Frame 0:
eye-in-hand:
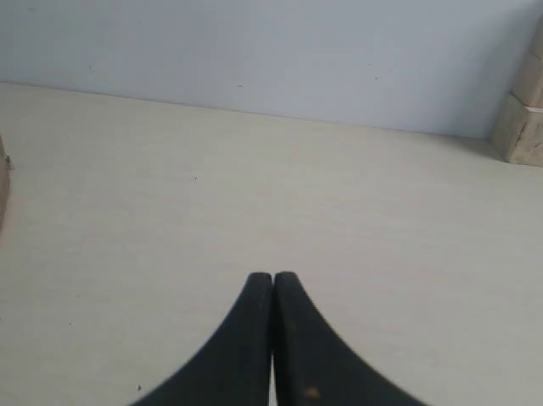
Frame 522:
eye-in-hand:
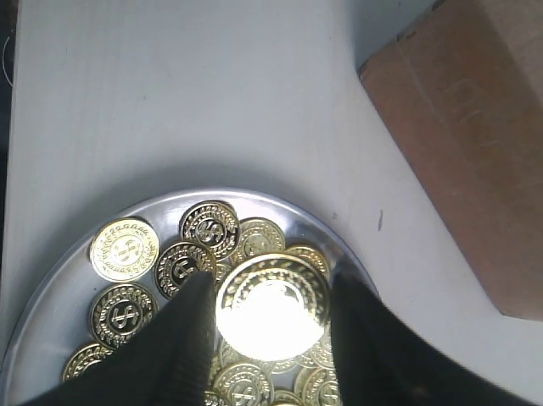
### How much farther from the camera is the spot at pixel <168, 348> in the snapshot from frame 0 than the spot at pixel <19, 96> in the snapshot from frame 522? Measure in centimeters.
8.2 cm.

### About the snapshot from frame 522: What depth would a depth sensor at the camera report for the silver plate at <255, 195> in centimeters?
23.7 cm.

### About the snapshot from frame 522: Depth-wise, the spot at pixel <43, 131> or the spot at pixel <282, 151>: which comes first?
The spot at pixel <43, 131>.

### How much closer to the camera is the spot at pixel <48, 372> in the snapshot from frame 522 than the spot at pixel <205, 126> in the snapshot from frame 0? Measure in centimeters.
42.0 cm.

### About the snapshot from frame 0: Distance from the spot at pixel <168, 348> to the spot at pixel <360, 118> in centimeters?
48.3 cm.

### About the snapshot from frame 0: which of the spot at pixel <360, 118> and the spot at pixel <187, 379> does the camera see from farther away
The spot at pixel <360, 118>.

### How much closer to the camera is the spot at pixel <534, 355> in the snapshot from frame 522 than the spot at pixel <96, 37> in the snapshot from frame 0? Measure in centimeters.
36.1 cm.

